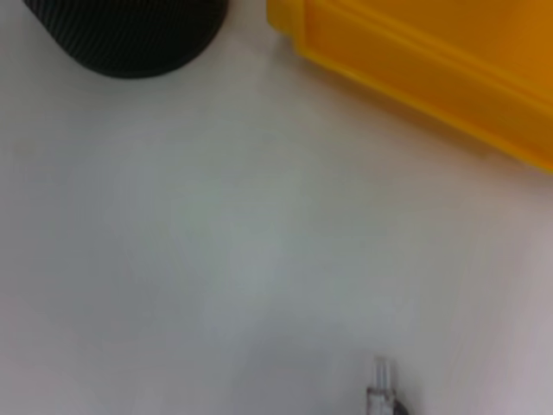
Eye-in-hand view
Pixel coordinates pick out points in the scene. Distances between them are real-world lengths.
What is the direct line distance between the point at 116,219 and the point at 55,383?
=> approx. 6.6 cm
What's the z-distance of the point at 451,64 from the camera?
=> approx. 17.0 cm
Measure the point at 524,388 to the point at 405,49, straight line.
=> approx. 13.5 cm
How much distance separates the camera from the point at 405,49?
=> approx. 17.4 cm
